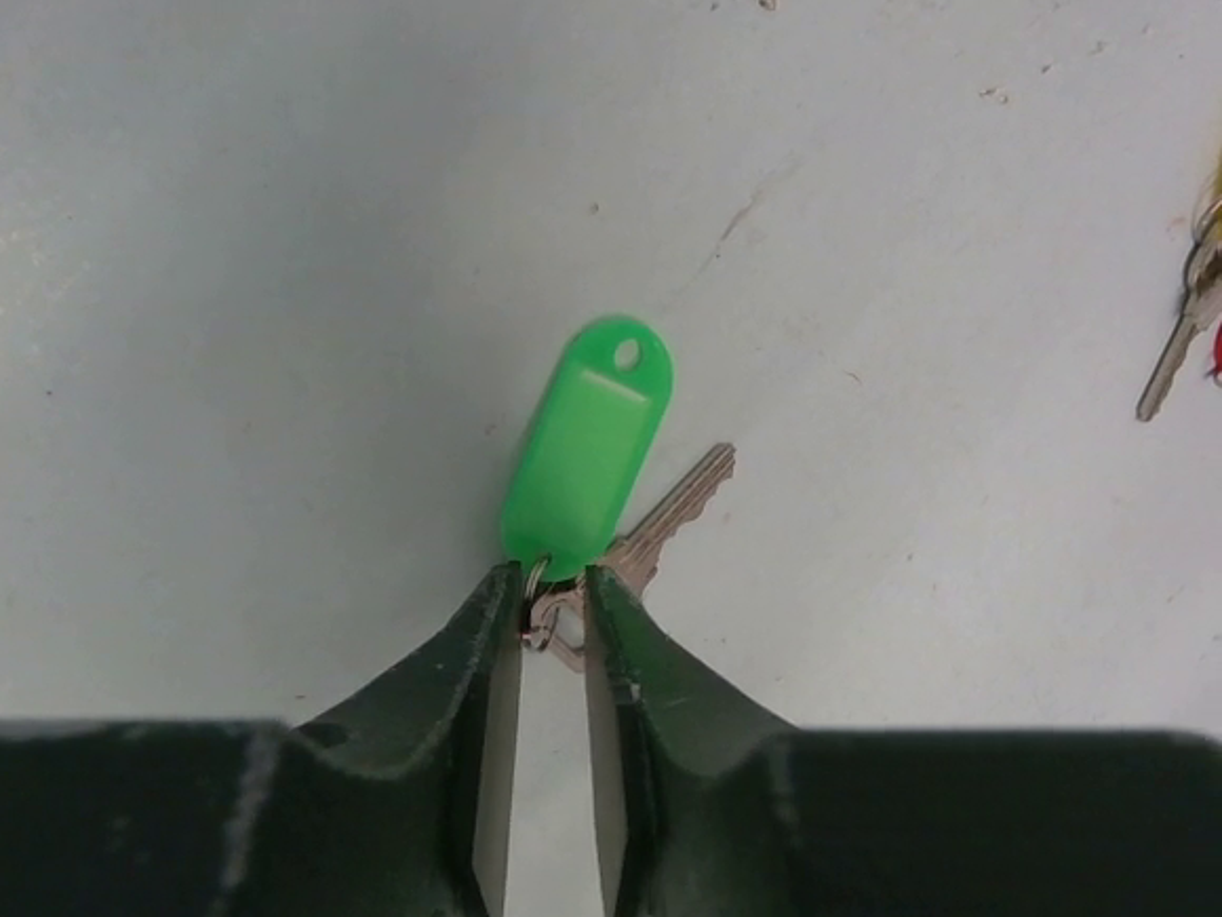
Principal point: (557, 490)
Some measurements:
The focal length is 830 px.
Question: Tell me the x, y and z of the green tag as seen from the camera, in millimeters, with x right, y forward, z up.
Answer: (9, 147, 16)

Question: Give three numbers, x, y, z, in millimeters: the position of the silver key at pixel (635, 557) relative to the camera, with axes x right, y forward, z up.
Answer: (15, 163, -13)

